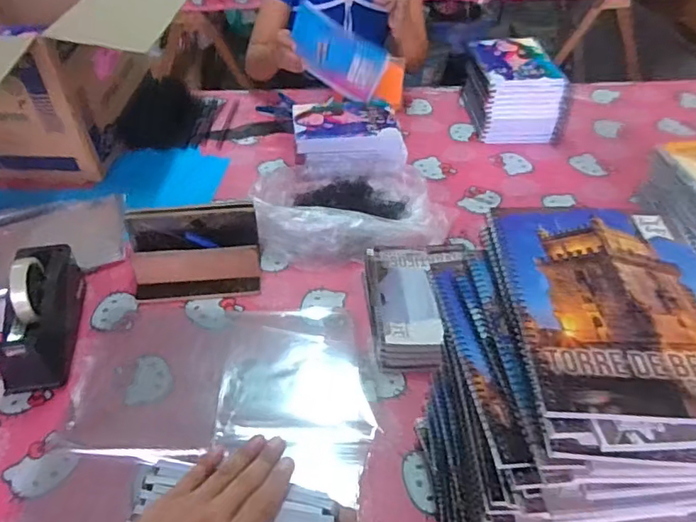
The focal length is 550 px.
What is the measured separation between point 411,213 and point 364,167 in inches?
6.25

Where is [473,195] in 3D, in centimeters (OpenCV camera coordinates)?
(24.4, -12.8, 108.1)

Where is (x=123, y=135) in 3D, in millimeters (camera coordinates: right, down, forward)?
(-475, -267, 1130)

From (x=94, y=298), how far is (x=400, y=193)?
55.0 centimetres

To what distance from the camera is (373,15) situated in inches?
55.80

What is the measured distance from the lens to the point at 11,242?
0.981 m

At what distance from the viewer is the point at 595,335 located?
37.1 cm

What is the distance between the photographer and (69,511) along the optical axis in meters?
0.609

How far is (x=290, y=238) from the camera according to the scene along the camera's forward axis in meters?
0.899

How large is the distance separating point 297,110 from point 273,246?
37.4 centimetres

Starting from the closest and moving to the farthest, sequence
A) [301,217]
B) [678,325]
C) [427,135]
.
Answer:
[678,325] → [301,217] → [427,135]

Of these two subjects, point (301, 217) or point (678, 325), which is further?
point (301, 217)

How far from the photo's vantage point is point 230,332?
31.67 inches

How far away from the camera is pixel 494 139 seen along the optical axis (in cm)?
119.2

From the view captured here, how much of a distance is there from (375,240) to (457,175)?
1.072ft

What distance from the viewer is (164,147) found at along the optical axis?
1.172 metres

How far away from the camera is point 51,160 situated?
1.067 metres

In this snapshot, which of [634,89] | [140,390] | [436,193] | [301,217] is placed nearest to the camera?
[140,390]

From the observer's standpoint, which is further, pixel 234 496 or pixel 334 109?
pixel 334 109

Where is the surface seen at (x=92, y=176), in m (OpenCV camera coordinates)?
(-0.524, -0.174, 1.090)

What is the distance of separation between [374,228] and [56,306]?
0.493 m

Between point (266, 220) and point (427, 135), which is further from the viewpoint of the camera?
point (427, 135)

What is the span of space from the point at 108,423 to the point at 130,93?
819 millimetres
